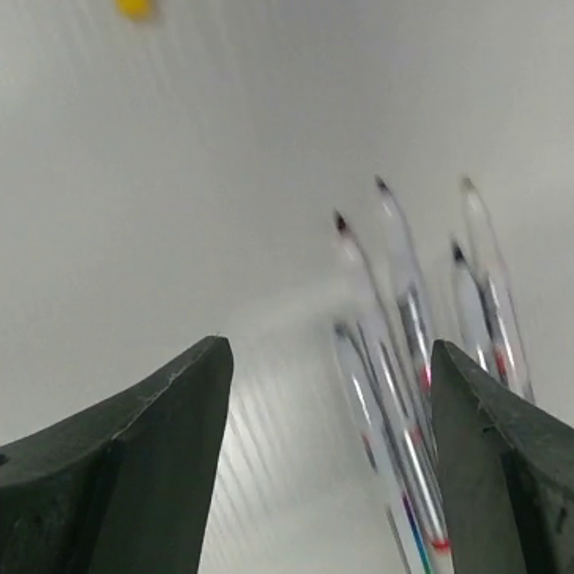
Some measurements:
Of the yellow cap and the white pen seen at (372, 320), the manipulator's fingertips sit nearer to the white pen.
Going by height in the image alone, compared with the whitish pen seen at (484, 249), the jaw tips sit lower.
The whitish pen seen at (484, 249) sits 8.8 cm from the gripper's fingertips.
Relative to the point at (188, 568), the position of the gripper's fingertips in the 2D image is higher.
